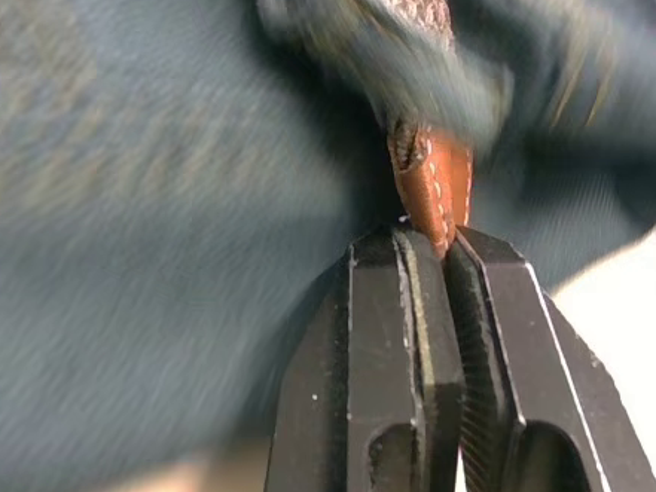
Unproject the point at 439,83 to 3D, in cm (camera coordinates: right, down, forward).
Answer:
(1.6, -2.3, 8.2)

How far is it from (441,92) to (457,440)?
0.155 feet

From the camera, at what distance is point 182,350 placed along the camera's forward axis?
0.253 ft

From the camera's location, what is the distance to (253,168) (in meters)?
0.083

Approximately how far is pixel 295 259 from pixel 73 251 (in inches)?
1.26

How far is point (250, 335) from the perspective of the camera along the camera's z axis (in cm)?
8.4

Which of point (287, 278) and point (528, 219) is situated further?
point (528, 219)

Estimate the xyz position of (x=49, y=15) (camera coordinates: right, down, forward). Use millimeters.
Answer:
(-32, -27, 70)

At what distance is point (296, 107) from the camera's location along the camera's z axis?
9.1cm

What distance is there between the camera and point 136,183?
0.072 metres

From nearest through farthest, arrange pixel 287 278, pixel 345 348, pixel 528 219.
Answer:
pixel 345 348 < pixel 287 278 < pixel 528 219

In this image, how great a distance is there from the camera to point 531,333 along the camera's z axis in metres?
0.065

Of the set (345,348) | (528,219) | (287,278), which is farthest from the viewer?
(528,219)

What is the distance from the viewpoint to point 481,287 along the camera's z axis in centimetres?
7.1

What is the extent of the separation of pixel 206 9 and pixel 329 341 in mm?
52

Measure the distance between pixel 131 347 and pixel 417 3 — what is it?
0.061 metres

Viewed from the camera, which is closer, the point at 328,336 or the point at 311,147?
the point at 328,336

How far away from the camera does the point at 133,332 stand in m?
0.073

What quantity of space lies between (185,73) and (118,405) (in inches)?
1.68

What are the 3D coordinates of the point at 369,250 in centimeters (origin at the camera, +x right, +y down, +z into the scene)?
(0.6, 0.1, 7.8)

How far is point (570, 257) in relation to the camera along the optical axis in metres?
0.141
